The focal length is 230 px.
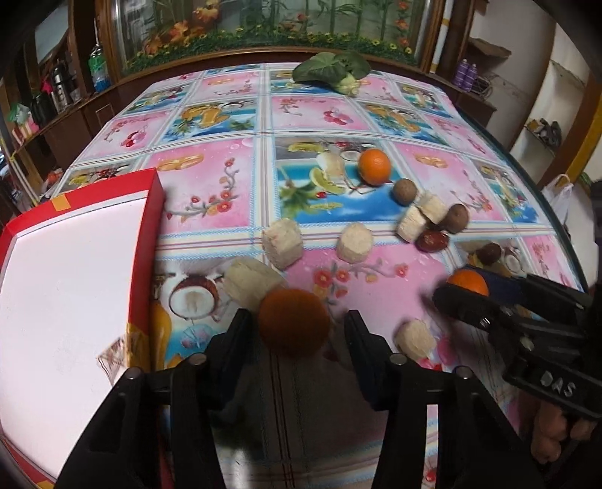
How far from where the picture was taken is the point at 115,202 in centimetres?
15.7

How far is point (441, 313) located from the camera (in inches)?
5.25

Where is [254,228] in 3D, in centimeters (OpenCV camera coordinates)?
(-3.1, -1.9, 16.2)

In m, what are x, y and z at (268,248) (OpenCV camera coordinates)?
(-0.018, -0.004, 0.136)

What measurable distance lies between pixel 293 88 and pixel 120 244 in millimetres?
375

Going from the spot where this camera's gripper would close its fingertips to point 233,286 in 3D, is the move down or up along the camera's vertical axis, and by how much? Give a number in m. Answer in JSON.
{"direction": "up", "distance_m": 0.019}

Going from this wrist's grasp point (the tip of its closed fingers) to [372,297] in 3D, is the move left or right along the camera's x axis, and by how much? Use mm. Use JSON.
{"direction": "right", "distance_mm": 46}

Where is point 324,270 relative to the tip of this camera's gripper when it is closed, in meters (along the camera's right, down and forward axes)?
(0.017, -0.025, 0.017)

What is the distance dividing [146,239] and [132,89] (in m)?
1.362

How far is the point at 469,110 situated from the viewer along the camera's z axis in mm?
947

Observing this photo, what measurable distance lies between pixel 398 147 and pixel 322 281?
0.208 metres

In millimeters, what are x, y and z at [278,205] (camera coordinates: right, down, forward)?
(-15, -37, 175)

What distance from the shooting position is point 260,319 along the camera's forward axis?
0.325ft

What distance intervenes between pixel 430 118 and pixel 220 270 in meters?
0.449

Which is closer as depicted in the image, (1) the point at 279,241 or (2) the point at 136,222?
(1) the point at 279,241

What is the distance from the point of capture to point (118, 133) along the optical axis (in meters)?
0.244

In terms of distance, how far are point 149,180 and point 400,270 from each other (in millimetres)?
205

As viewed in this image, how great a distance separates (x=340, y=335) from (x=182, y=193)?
0.169 metres

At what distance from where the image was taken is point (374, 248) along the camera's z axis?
159 mm

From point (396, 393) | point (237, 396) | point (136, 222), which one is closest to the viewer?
point (396, 393)

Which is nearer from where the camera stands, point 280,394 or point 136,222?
point 280,394

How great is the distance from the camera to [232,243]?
154 mm

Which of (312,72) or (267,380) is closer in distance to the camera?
(267,380)

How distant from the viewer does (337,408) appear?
0.333 feet

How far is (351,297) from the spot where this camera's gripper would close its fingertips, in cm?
3.4

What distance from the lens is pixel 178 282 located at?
135 millimetres

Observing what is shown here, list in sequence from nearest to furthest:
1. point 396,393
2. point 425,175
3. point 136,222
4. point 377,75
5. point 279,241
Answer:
point 396,393
point 279,241
point 136,222
point 425,175
point 377,75
